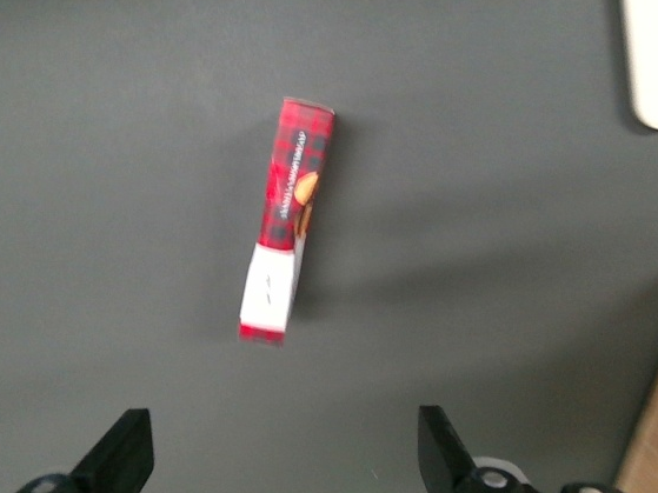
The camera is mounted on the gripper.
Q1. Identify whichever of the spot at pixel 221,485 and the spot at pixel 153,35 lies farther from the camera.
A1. spot at pixel 221,485

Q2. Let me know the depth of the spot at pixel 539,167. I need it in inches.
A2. 18.4

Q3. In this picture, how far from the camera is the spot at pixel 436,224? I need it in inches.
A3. 19.0

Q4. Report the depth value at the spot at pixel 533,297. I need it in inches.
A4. 19.9

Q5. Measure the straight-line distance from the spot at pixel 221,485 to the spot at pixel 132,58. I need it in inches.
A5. 20.1

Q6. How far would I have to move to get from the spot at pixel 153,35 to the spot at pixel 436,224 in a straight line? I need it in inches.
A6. 13.1

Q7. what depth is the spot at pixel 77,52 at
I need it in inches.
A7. 17.1

